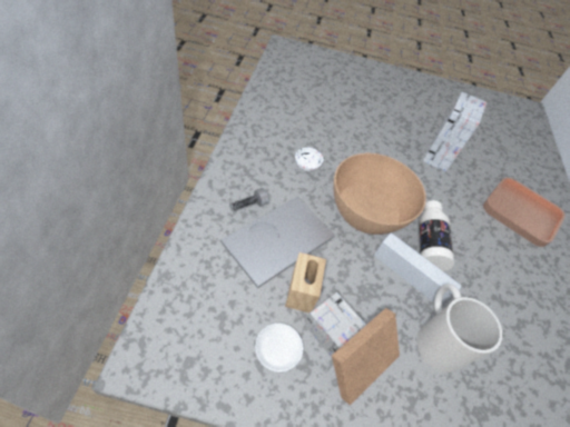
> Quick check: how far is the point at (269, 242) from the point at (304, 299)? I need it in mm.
127 millimeters
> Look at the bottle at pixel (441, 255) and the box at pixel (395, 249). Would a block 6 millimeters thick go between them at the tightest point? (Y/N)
Y
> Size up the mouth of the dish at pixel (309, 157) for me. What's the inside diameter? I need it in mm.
47 millimeters
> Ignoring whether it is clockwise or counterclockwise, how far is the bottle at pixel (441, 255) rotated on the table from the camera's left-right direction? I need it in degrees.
80 degrees
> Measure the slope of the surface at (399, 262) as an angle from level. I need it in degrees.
89 degrees
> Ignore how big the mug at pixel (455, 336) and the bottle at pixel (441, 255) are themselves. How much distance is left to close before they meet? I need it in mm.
55 millimeters
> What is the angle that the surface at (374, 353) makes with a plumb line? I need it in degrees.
32 degrees
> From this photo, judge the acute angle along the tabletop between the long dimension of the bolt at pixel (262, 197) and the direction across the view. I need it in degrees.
29 degrees
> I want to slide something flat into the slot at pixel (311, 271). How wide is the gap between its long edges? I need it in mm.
16 millimeters
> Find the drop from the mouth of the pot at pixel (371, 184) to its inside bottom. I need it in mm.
59 millimeters
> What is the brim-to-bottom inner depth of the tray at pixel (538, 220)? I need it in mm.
12 millimeters
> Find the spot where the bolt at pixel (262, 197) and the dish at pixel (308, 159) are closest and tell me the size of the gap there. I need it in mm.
97 millimeters
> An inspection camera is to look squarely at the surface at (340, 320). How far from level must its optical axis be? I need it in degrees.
90 degrees
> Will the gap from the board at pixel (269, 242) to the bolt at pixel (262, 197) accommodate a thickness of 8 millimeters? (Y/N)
Y
